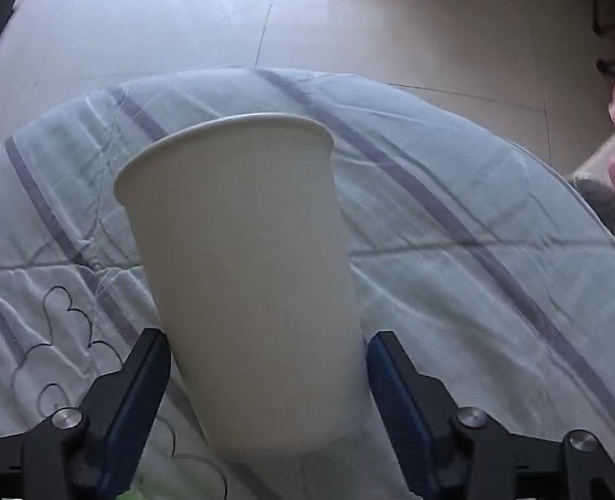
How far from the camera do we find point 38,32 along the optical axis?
44.96 inches

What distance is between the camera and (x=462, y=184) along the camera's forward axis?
0.16 m

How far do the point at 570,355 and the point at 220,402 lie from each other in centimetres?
14.2

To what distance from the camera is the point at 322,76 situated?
0.19 m

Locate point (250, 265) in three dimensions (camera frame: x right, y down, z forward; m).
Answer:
(-0.014, 0.004, 0.101)

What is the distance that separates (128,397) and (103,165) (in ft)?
0.45

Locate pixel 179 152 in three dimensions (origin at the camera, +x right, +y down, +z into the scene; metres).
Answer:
(-0.032, -0.024, 0.098)

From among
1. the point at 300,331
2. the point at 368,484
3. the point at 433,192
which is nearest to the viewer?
the point at 300,331

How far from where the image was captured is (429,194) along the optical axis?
0.16 metres

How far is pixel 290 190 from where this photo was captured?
0.10 m

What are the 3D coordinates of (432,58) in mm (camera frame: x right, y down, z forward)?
(350, -510, 993)

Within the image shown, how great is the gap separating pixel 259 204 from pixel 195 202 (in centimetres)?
1.6

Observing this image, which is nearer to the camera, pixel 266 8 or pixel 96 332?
pixel 96 332

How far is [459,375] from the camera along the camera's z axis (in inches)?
5.86

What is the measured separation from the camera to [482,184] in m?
0.16

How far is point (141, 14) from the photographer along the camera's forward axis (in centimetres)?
110.6

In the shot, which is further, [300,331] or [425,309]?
[425,309]

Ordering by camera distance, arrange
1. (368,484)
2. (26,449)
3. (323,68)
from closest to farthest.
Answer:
(26,449), (368,484), (323,68)

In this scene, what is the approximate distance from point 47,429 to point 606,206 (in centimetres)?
73.6

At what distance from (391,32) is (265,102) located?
1.03m

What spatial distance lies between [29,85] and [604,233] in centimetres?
152.9

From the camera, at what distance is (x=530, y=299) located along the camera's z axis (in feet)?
0.50
